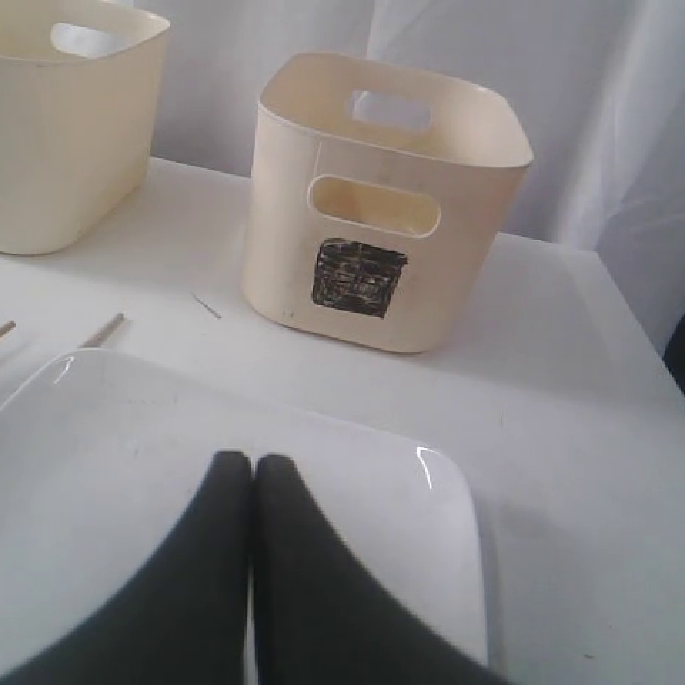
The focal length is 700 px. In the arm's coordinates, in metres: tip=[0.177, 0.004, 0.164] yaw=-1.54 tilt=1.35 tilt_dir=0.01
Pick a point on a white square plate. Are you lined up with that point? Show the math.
White square plate: pixel (86, 500)
Where the gripper would land if lowered vertically: below the picture
Error right in the picture ≈ -0.058 m
Error up in the picture ≈ 0.147 m
Picture right, in the arm's axes = (cos(yaw), sin(yaw)) = (cos(-1.54), sin(-1.54)) = (0.031, -1.000)
Picture up, in the arm's axes = (-sin(yaw), cos(yaw)) = (1.000, 0.031)
Move = error right × picture right + error up × picture up = -0.058 × (0.031, -1.000) + 0.147 × (1.000, 0.031) = (0.145, 0.063) m
New position = tip + move = (0.177, 0.004) + (0.145, 0.063) = (0.322, 0.067) m
Length of the move = √(0.145² + 0.063²) = 0.158 m
Lined up (within 0.02 m)? 0.158 ≥ 0.02, so no
